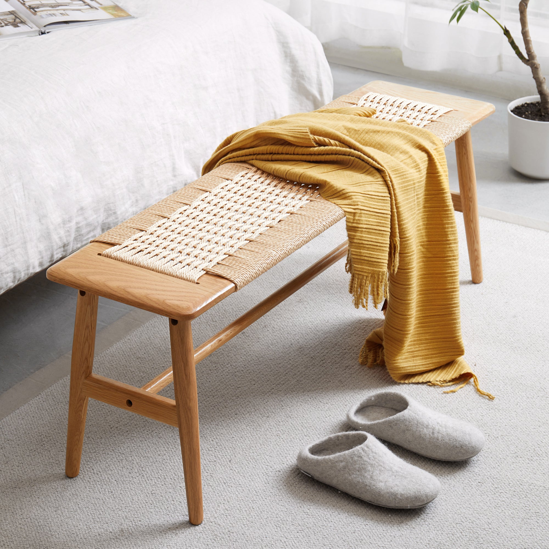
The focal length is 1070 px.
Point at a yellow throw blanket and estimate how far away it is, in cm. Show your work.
Position in the image: (380, 225)
Edges: (314, 111), (490, 397)
Size in the image = sqrt((490 - 314)**2 + (397 - 111)**2) = 336 px
True size ~ 66.3 cm
Depth = focal length * true size / size in the image = 1070 * 66.3 / 336 = 211.1 cm
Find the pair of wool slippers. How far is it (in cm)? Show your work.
Position in the image: (380, 462)
Edges: (299, 467), (482, 434)
Size in the image = sqrt((482 - 299)**2 + (467 - 434)**2) = 186 px
True size ~ 34.5 cm
Depth = focal length * true size / size in the image = 1070 * 34.5 / 186 = 198.5 cm
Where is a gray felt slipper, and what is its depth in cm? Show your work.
Position in the image: (367, 470)
Edges: (302, 448), (437, 494)
Size in the image = sqrt((437 - 302)**2 + (494 - 448)**2) = 143 px
True size ~ 25.5 cm
Depth = focal length * true size / size in the image = 1070 * 25.5 / 143 = 190.8 cm
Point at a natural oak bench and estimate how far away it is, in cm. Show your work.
Position in the image: (244, 259)
Edges: (70, 384), (462, 97)
Size in the image = sqrt((462 - 70)**2 + (384 - 97)**2) = 486 px
True size ~ 86.1 cm
Depth = focal length * true size / size in the image = 1070 * 86.1 / 486 = 189.6 cm
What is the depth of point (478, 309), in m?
2.454
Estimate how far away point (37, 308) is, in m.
2.504
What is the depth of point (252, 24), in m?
2.694
